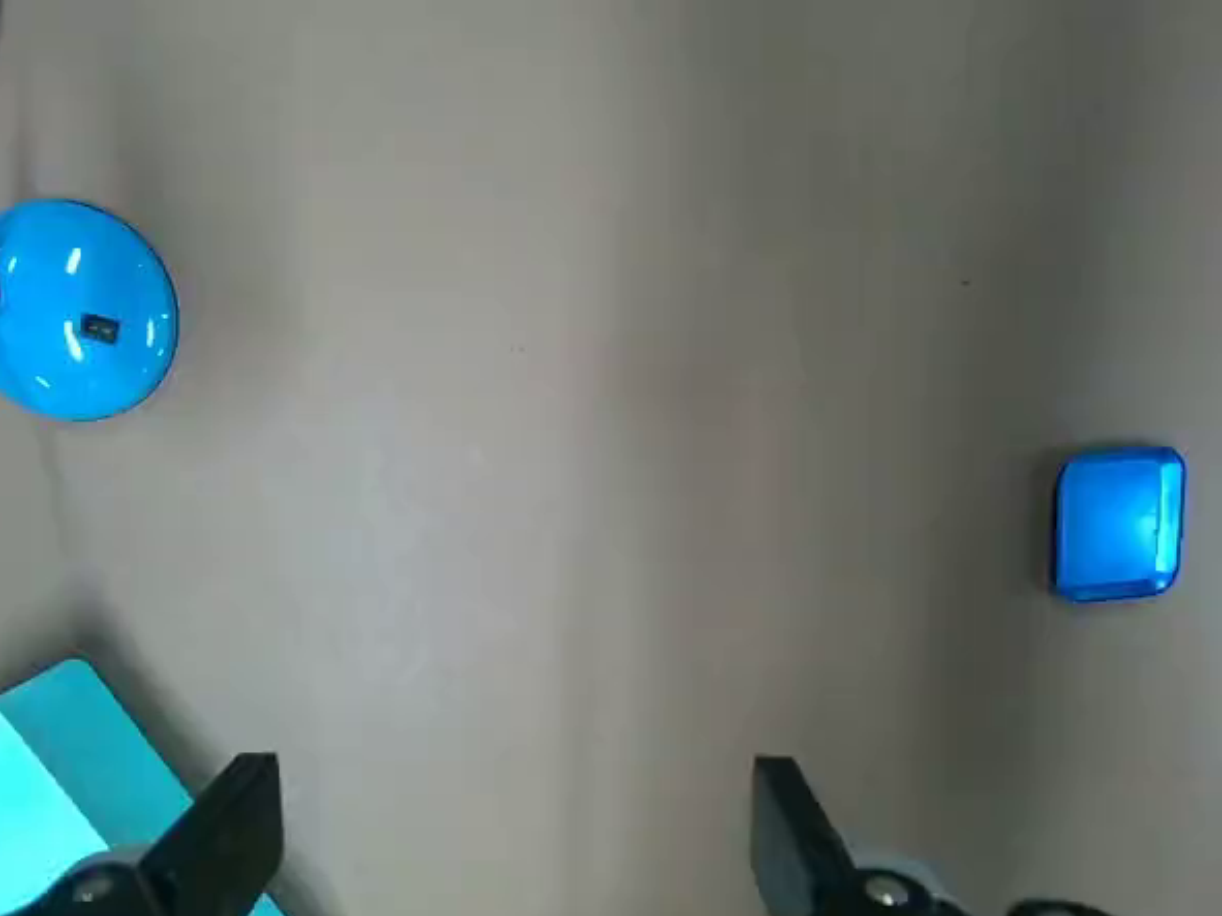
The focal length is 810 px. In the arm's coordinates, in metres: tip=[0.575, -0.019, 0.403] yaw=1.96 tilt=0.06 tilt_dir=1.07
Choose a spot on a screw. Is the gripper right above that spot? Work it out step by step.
Screw: pixel (883, 890)
Going straight down, the gripper lands at: (540, 480)
Offset right in the image ≈ 0.046 m
Offset up in the image ≈ 0.015 m (measured parallel to the ground, though from here the point appears below the landing spot)
Image right, in the arm's axes = (cos(yaw), sin(yaw)) = (cos(1.96), sin(1.96)) = (-0.379, 0.925)
Image up, in the arm's axes = (-sin(yaw), cos(yaw)) = (-0.925, -0.379)
Move = offset right * image right + offset up * image up = 0.046 * (-0.379, 0.925) + 0.015 * (-0.925, -0.379) = (-0.031, 0.037) m
Goal = tip + move = (0.575, -0.019) + (-0.031, 0.037) = (0.544, 0.018) m
Distance to move = sqrt((-0.031)^2 + 0.037^2) = 0.048 m
Lined up (within 0.02 m)? 0.048 >= 0.02, so no
